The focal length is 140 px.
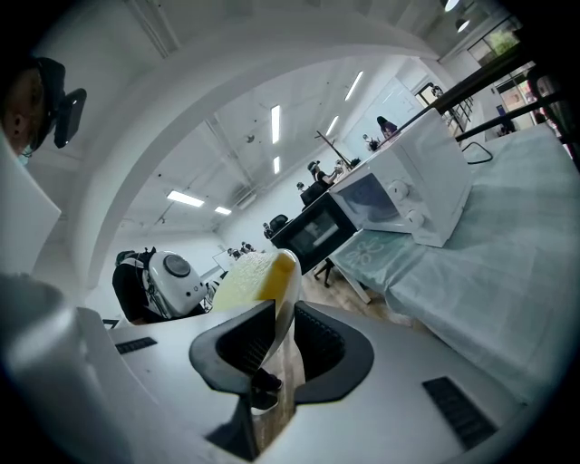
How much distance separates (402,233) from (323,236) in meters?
0.337

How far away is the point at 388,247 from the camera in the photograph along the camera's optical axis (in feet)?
1.216

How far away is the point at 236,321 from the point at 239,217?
574.7cm

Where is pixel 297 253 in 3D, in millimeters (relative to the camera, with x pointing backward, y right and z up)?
(-644, 47, -97)

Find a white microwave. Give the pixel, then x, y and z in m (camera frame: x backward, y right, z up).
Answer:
(399,195), at (-0.225, 0.224, 0.076)

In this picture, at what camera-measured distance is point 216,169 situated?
10.584ft

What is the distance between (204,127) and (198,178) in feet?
4.431

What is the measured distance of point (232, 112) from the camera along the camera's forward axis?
2.189 metres

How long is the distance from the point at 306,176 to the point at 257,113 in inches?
115.68

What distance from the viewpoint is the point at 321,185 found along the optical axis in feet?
4.985

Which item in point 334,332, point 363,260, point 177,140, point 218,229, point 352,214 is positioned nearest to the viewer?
point 334,332

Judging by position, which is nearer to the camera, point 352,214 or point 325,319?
point 325,319

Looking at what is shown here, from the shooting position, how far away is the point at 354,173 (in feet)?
1.191

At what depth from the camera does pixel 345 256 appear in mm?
538

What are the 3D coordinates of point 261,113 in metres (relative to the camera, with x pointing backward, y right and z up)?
(-2.655, -0.635, 2.885)

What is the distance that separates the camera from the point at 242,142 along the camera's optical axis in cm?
312.3

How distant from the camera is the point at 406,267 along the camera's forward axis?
0.856 feet

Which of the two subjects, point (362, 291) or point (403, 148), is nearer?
point (403, 148)
